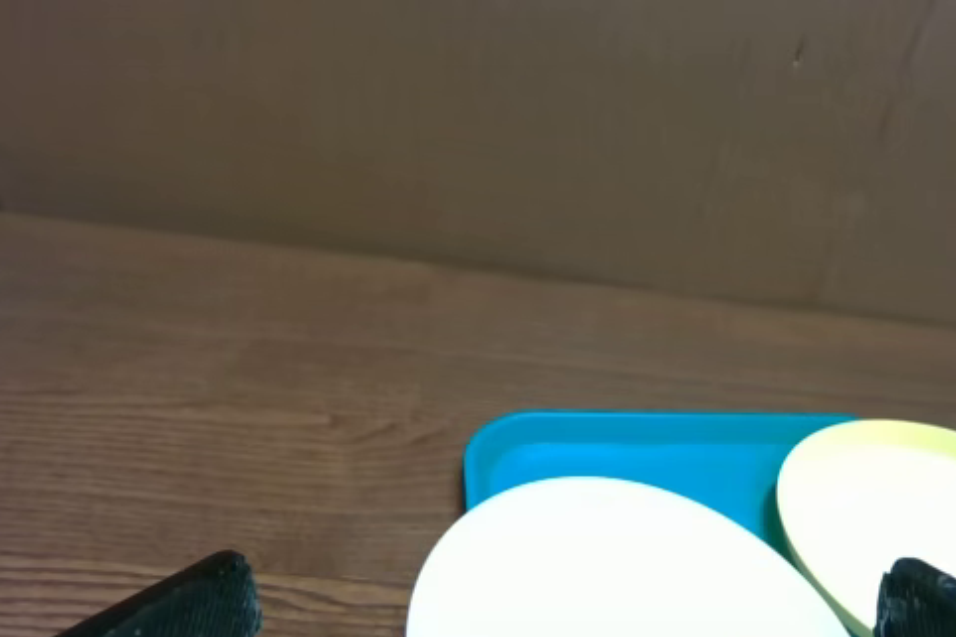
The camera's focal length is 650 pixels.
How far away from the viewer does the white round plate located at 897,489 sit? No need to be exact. 0.38 m
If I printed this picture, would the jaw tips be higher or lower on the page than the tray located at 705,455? lower
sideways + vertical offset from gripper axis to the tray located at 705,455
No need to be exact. 0.09 m to the right, 0.16 m down
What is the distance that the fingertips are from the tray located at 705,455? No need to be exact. 0.32 m
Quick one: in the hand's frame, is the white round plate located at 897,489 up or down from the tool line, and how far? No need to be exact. 0.16 m down
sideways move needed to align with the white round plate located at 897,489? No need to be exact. 0.19 m to the right
